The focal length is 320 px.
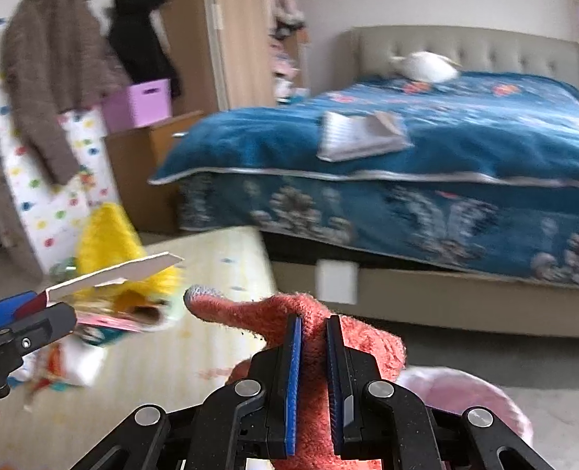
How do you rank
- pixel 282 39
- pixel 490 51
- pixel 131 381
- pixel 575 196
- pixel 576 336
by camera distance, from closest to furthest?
pixel 131 381, pixel 575 196, pixel 576 336, pixel 490 51, pixel 282 39

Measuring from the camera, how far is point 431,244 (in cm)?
55.6

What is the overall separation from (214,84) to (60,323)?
167.2 centimetres

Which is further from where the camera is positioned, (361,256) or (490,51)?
(490,51)

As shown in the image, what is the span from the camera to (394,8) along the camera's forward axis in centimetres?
196.4

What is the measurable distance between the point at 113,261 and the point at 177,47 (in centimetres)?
155.9

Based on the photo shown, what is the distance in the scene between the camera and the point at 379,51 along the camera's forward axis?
205.1 cm

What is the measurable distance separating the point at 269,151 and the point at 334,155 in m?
0.139

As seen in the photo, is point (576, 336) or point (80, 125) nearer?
point (576, 336)

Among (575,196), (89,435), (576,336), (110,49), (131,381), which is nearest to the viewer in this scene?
(89,435)

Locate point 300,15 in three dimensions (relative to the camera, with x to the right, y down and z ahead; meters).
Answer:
(0.053, -1.652, 2.028)

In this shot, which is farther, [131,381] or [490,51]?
[490,51]

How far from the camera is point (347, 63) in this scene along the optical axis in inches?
91.32

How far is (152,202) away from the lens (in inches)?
63.03

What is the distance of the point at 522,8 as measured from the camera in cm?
151.5

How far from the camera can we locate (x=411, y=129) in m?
0.535

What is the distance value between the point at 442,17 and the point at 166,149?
7.191ft

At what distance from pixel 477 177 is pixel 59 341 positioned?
634mm

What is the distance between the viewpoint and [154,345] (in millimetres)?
349

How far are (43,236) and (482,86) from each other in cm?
260.7

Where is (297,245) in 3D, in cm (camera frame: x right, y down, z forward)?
(1.8, 2.4, 71.2)

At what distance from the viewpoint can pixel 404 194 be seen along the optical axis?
53.5 centimetres

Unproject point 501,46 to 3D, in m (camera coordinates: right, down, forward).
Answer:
(1.486, -1.383, 1.651)
